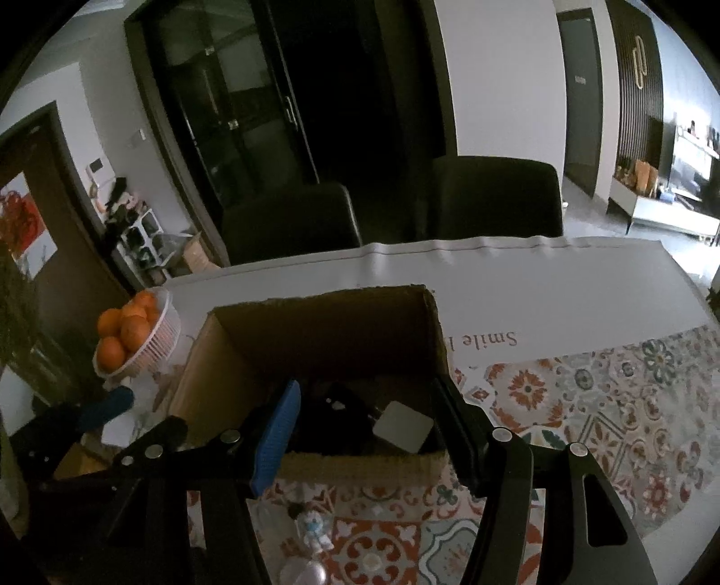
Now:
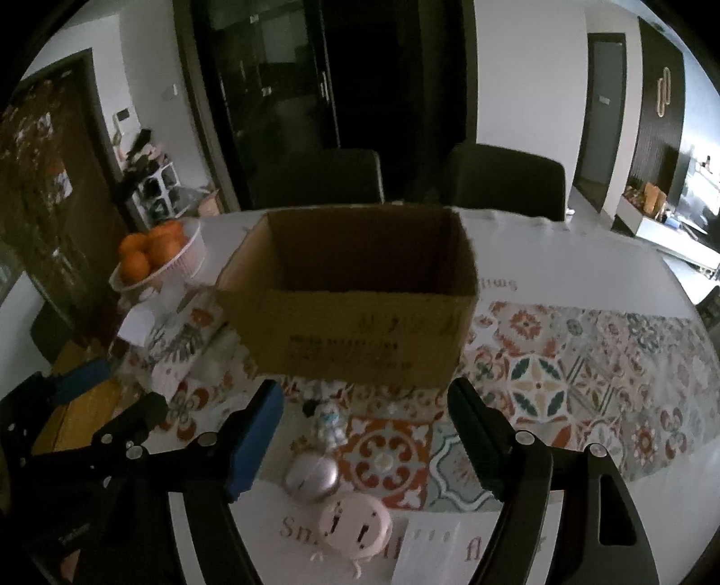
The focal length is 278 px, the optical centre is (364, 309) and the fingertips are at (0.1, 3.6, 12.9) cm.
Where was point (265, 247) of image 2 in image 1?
[218, 352]
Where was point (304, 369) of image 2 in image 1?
[284, 468]
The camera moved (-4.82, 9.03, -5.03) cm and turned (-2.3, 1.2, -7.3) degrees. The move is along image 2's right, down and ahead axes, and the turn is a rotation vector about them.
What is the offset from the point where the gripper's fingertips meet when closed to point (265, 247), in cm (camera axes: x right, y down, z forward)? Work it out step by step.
Match in image 1: (218, 352)
Lens distortion: too large to triangulate
Depth: about 32.5 cm
Right of the camera: about -12.3 cm
Down from the camera: about -7.8 cm
Offset = (right, down, depth) - fingertips = (-12.3, -7.8, 32.5) - (0.1, 3.6, 12.9) = (-12.4, -11.4, 19.6) cm
Between the fingers? no
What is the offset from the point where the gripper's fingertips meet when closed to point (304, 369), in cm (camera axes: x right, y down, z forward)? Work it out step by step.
Match in image 1: (284, 468)
Lens distortion: too large to triangulate
Depth: about 30.9 cm
Right of the camera: about -6.9 cm
Down from the camera: about 6.9 cm
Offset = (right, down, depth) - fingertips = (-6.9, 6.9, 30.9) - (0.1, 3.6, 12.9) = (-7.0, 3.3, 18.0) cm
Between the fingers? no
